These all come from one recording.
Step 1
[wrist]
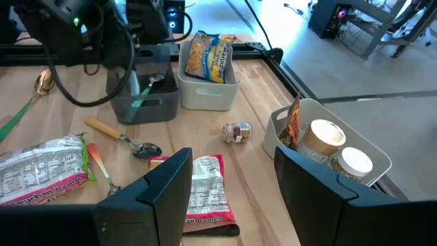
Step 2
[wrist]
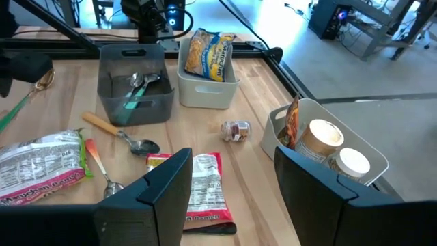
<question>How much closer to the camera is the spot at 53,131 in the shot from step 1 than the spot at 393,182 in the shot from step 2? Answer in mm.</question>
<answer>1132 millimetres</answer>
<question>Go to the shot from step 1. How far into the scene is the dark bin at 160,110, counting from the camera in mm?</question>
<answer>~463 millimetres</answer>
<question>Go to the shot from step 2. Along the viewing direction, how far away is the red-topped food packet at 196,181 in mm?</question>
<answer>~350 millimetres</answer>
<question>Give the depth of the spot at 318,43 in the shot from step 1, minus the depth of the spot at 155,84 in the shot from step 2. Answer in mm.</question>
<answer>2564 millimetres</answer>
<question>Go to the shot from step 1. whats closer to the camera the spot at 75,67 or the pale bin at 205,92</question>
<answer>the pale bin at 205,92</answer>
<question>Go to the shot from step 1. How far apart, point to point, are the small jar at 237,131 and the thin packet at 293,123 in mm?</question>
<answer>~110 millimetres</answer>
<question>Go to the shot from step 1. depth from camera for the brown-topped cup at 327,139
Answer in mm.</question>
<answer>~347 millimetres</answer>
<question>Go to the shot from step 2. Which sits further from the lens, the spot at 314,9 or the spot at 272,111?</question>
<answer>the spot at 314,9</answer>
